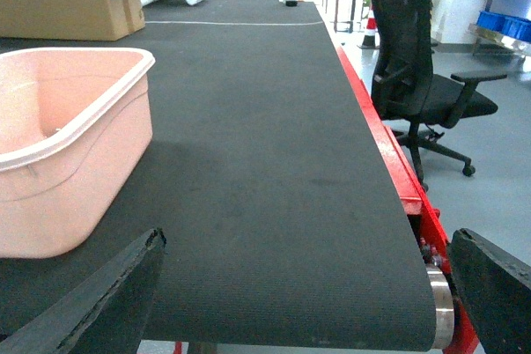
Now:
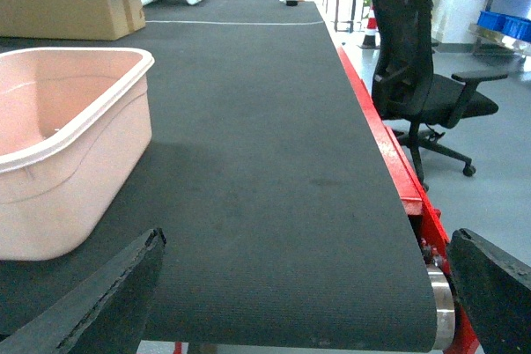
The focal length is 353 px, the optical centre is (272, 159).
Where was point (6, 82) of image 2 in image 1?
[7, 82]
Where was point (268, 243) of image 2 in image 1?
[268, 242]
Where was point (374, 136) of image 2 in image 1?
[374, 137]
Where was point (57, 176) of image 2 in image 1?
[58, 176]
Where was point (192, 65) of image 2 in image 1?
[192, 65]
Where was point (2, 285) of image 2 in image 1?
[3, 284]
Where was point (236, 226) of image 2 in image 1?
[236, 226]
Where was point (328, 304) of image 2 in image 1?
[328, 303]
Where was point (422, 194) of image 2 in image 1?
[421, 193]
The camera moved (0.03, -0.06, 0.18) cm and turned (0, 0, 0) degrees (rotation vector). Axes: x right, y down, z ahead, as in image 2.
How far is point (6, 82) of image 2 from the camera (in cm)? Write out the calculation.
In image 1: (7, 82)
Lens distortion: small
With the camera's turn undone = (7, 82) rotated by (0, 0, 0) degrees = (7, 82)
Disparity in x = 7 - 6 = 1 px, too small to triangulate
Depth by eye ≈ 51.4 cm
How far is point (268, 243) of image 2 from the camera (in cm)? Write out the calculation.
In image 1: (268, 242)
Lens distortion: small
With the camera's turn undone = (268, 242) rotated by (0, 0, 0) degrees = (268, 242)
Disparity in y = 242 - 243 = -1 px, too small to triangulate
Depth by eye ≈ 39.8 cm
